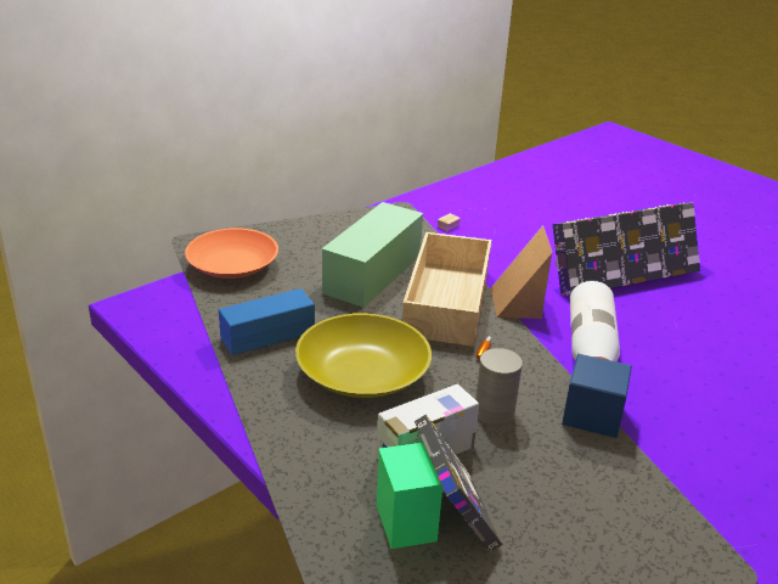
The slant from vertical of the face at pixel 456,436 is 0 deg.
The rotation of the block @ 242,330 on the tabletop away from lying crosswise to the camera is 29 deg.
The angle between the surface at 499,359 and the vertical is 90 deg.
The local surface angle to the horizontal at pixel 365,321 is 52 deg.
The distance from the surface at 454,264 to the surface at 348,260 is 150 mm.
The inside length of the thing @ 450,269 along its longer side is 145 mm.
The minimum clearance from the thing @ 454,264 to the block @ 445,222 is 84 mm.
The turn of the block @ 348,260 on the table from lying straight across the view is 61 deg.
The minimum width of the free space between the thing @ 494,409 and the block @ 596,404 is 41 mm.
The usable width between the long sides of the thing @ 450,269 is 68 mm.
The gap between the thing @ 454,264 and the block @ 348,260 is 11 mm.
